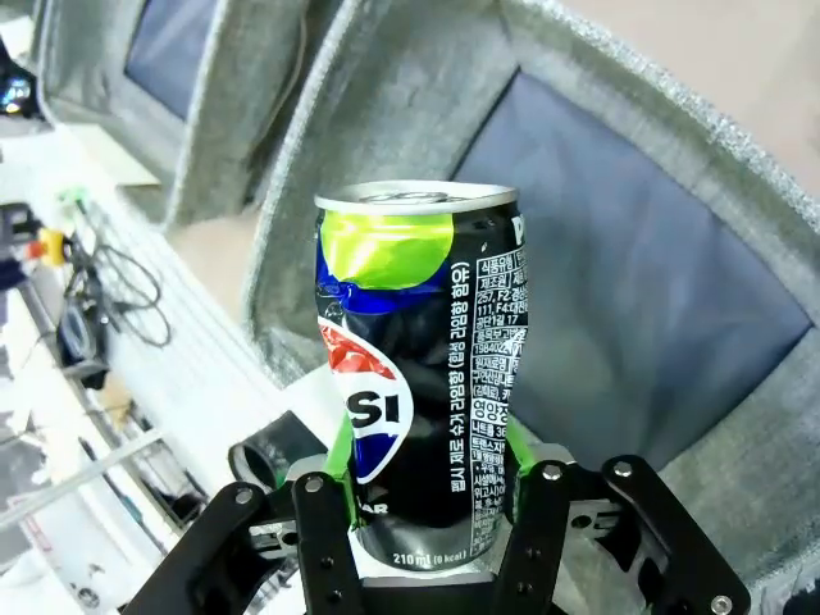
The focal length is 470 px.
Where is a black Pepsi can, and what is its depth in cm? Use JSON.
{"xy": [423, 372], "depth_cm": 10.0}
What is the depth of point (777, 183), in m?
0.099
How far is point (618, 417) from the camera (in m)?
0.251
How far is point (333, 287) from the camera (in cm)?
9.7
